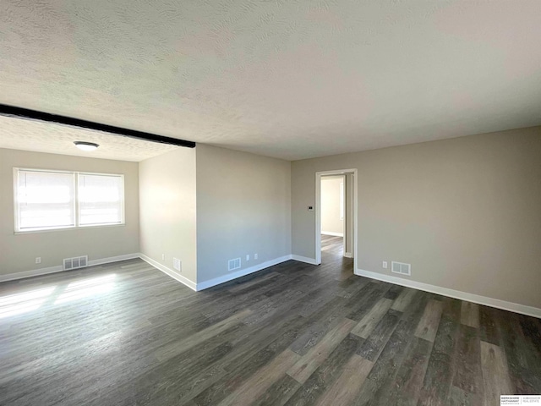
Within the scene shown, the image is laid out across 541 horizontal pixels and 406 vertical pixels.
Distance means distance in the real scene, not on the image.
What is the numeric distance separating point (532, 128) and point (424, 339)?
3.14 m

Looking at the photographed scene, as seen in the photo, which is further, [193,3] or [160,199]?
[160,199]

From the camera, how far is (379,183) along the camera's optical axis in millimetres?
4223

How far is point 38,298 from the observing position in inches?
137

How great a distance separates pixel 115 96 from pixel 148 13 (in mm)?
1238

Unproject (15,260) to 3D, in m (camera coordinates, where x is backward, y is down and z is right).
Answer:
(-4.26, 1.13, -4.99)

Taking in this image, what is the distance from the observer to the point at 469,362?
2.12 m

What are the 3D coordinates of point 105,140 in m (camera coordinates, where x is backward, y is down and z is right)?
(-3.56, -1.02, -2.71)

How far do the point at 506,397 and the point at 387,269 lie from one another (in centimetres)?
243

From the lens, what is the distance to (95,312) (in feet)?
10.1

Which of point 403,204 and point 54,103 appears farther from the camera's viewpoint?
point 403,204

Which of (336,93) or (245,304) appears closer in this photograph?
(336,93)

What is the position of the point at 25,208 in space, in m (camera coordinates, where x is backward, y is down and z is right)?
(-4.42, 0.11, -4.97)

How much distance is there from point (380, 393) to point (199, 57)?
115 inches

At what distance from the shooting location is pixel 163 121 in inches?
107

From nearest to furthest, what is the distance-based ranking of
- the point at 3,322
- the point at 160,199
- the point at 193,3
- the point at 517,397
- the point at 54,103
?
the point at 193,3 < the point at 517,397 < the point at 54,103 < the point at 3,322 < the point at 160,199

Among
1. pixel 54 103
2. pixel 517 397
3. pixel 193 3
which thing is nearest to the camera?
pixel 193 3

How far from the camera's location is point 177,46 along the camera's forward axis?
4.40 feet

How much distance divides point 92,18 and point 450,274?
4982 mm

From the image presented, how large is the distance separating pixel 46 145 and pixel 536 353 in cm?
737

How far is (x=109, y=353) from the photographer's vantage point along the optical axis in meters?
2.26

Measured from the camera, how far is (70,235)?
4879 millimetres

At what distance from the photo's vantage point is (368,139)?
3535mm
